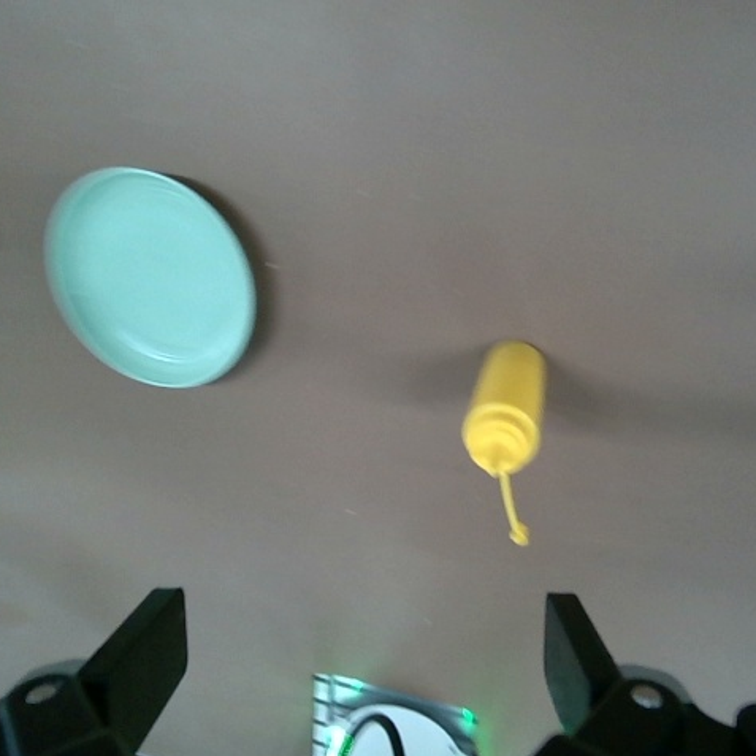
**Does the plate located at (x=151, y=284) have a width larger than 9 cm? Yes or no?**
yes

**Tell me which of the yellow squeeze bottle located at (x=507, y=403) and the plate located at (x=151, y=284) sits nearer to the lens. Answer in a sentence.**
The yellow squeeze bottle is in front.

